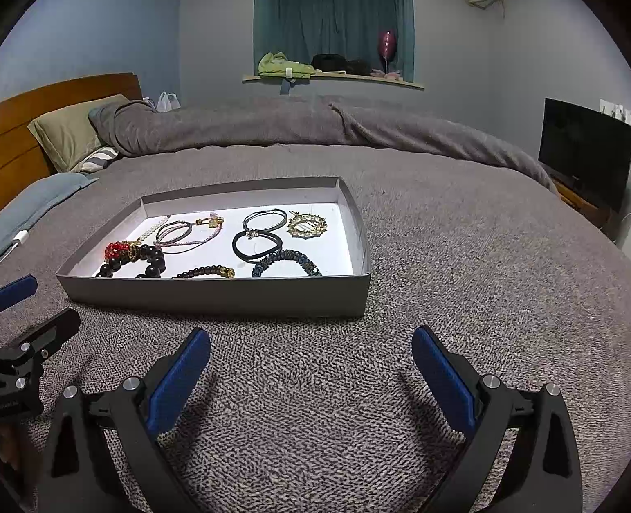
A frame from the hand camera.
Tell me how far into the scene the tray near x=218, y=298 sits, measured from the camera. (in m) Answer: 0.153
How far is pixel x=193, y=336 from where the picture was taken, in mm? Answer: 98
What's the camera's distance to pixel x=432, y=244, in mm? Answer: 235
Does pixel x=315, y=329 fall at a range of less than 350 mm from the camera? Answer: Yes.
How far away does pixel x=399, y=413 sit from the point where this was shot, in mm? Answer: 101
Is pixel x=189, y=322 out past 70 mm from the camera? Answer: Yes.
